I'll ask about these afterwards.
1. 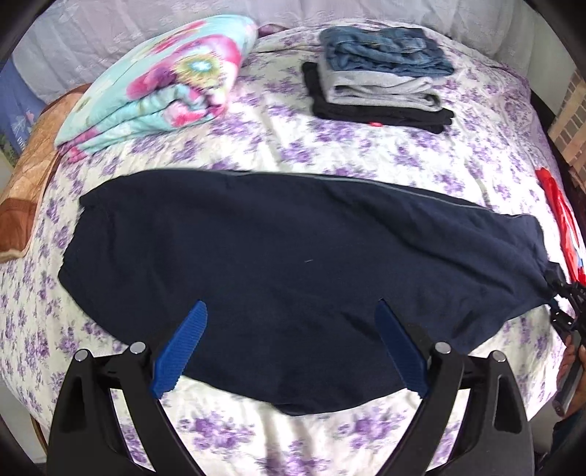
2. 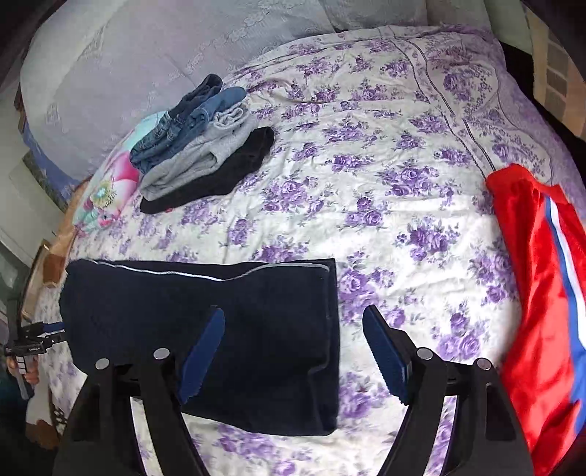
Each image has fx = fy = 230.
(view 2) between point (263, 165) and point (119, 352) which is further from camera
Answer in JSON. {"value": "point (263, 165)"}
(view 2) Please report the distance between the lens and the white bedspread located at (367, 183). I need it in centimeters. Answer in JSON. {"value_cm": 25.7}
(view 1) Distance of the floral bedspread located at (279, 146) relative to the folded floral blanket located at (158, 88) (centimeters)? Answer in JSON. {"value_cm": 22.4}
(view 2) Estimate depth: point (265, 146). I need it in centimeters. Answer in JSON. {"value_cm": 36.6}
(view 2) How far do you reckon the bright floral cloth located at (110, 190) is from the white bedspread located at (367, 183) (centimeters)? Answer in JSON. {"value_cm": 61.2}
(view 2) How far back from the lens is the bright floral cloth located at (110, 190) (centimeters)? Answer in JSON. {"value_cm": 43.6}
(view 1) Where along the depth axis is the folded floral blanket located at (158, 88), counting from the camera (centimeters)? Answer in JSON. {"value_cm": 24.5}
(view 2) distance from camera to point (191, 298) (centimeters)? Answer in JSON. {"value_cm": 24.5}
